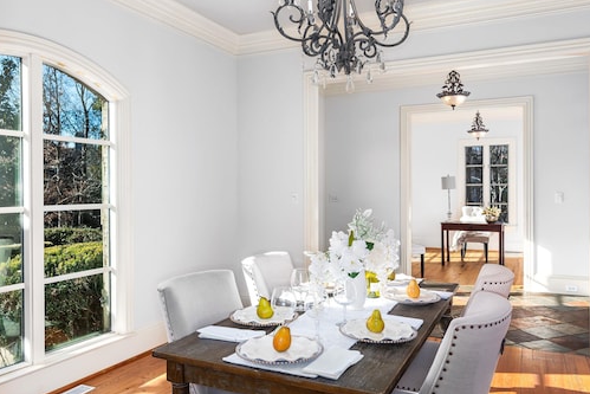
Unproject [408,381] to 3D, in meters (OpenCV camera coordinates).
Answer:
(0.54, 0.87, 2.18)

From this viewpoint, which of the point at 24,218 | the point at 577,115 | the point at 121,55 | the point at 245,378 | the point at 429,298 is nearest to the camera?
the point at 245,378

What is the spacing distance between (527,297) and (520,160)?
4.50m

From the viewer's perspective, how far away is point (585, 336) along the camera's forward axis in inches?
160

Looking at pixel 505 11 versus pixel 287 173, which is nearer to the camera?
pixel 505 11

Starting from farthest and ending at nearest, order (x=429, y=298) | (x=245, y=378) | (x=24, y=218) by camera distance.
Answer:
1. (x=24, y=218)
2. (x=429, y=298)
3. (x=245, y=378)

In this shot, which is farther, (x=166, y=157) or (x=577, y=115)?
(x=577, y=115)

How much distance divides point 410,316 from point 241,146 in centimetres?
304

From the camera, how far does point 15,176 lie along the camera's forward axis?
2.88 metres

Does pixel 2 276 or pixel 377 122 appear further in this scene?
pixel 377 122

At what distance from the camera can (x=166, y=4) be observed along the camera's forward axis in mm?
3804

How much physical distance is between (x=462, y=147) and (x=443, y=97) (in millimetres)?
5382

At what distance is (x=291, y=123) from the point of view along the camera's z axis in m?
4.57

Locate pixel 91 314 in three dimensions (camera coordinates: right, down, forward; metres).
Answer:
(-1.49, 0.86, 3.45)

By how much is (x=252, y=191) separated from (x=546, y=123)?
3.80m

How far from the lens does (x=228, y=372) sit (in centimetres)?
169

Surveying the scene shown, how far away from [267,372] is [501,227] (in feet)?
20.3

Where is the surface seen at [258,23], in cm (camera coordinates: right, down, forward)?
(-34, -162, 433)

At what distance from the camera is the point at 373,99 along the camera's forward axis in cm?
633

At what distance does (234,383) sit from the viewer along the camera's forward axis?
171 centimetres

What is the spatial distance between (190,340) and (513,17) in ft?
11.4

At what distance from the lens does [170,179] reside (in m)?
4.01

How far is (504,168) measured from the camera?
30.9 ft
